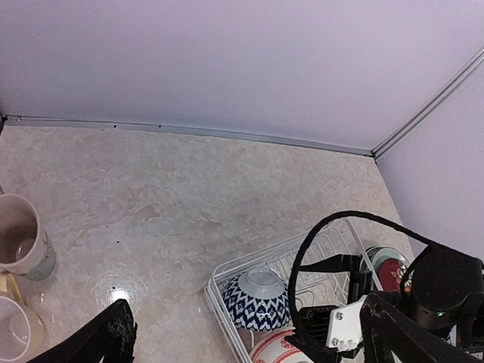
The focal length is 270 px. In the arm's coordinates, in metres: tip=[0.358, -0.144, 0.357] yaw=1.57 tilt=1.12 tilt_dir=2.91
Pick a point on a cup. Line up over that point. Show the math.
Cup: at (29, 264)
Going straight down, the gripper lands at: (153, 333)
Gap right in the picture ≈ -0.174 m
Gap up in the picture ≈ 0.048 m
Picture right, in the arm's axes = (cos(yaw), sin(yaw)) = (cos(1.57), sin(1.57)) = (0.001, 1.000)
Picture up, in the arm's axes = (-sin(yaw), cos(yaw)) = (-1.000, 0.001)
Move = gap right * picture right + gap up * picture up = -0.174 * (0.001, 1.000) + 0.048 * (-1.000, 0.001) = (-0.048, -0.174) m
New position = tip + move = (0.358, -0.144) + (-0.048, -0.174) = (0.310, -0.318) m
Distance to move = sqrt((-0.048)^2 + (-0.174)^2) = 0.180 m
Lined up before the move (within 0.02 m)? 0.180 >= 0.02, so no
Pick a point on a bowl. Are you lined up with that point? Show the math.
Bowl: at (254, 296)
Going straight down, the gripper lands at: (153, 333)
Gap right in the picture ≈ 0.121 m
Gap up in the picture ≈ 0.055 m
Picture right, in the arm's axes = (cos(yaw), sin(yaw)) = (cos(1.57), sin(1.57)) = (0.001, 1.000)
Picture up, in the arm's axes = (-sin(yaw), cos(yaw)) = (-1.000, 0.001)
Move = gap right * picture right + gap up * picture up = 0.121 * (0.001, 1.000) + 0.055 * (-1.000, 0.001) = (-0.055, 0.121) m
New position = tip + move = (0.358, -0.144) + (-0.055, 0.121) = (0.303, -0.023) m
Distance to move = sqrt((-0.055)^2 + 0.121^2) = 0.133 m
Lined up (within 0.02 m)? 0.133 >= 0.02, so no
